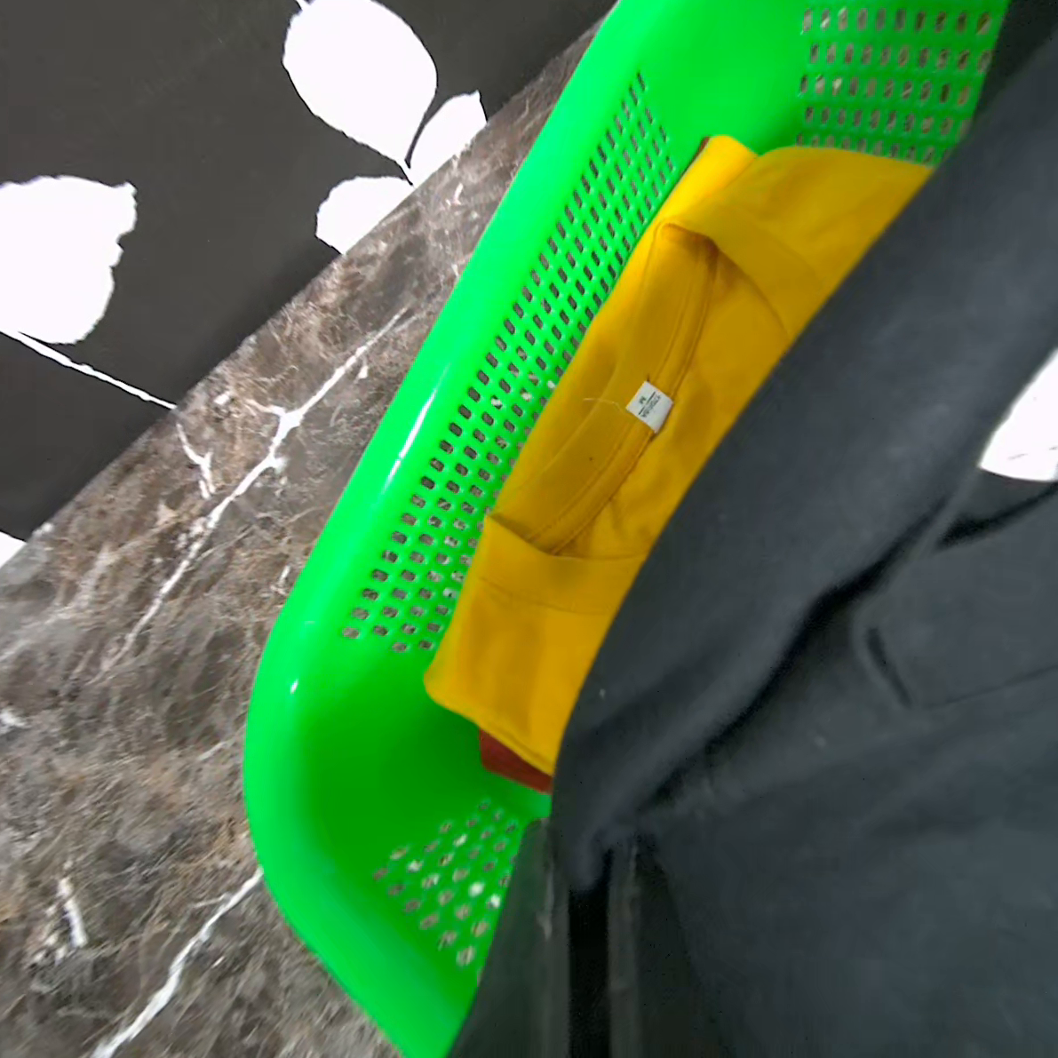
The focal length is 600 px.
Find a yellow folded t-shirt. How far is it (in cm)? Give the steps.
Pixel: (563, 601)
Endpoints: (467, 717), (820, 148)
Size in pixels = √((820 - 467)² + (717 - 148)²) = 670 px
Real size ≈ 25.7 cm
Distance from the camera = focal length · real size / size in pixels = 600 · 25.7 / 670 = 23.0 cm
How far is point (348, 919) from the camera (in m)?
0.17
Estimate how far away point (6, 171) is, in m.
0.29
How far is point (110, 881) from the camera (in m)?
0.32
